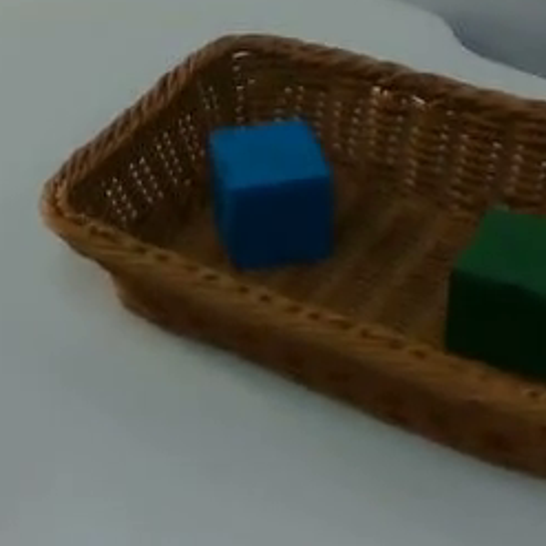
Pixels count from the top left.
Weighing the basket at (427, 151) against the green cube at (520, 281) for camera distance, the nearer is the green cube.
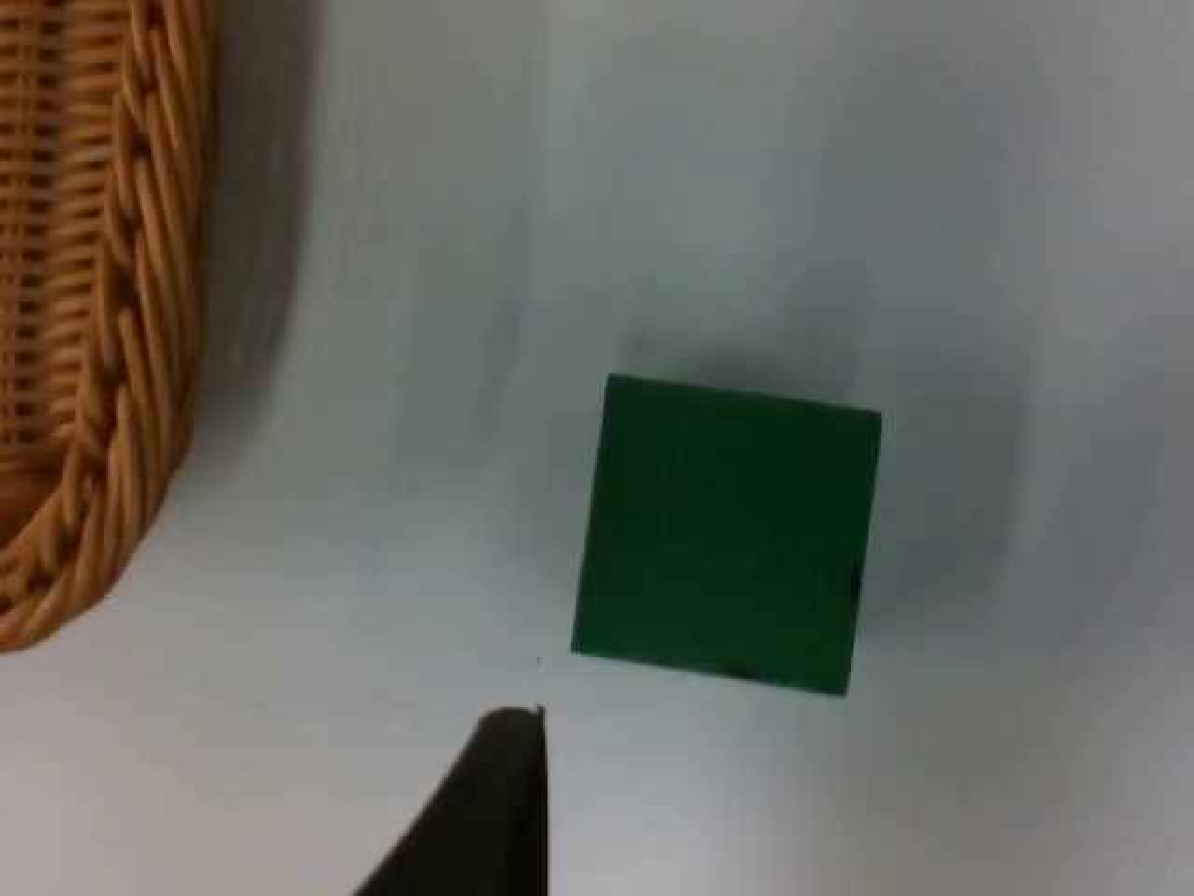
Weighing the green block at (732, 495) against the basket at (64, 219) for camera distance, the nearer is the green block.
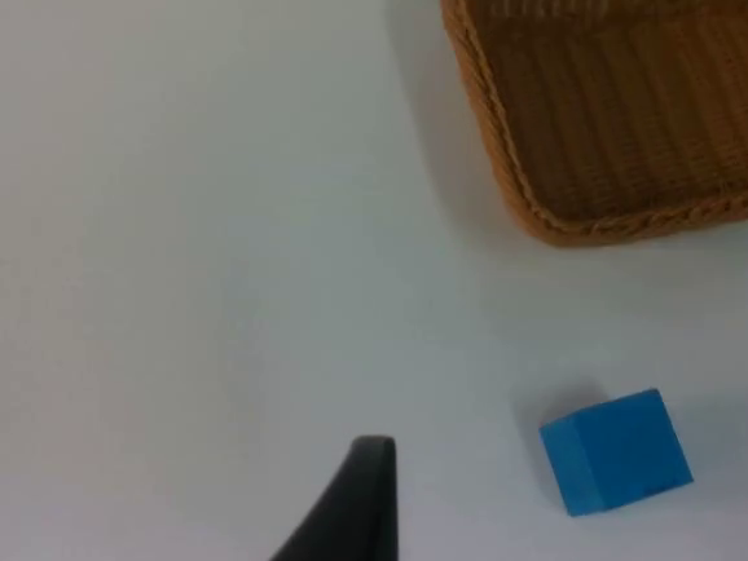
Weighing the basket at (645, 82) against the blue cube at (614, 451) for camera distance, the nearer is the blue cube.
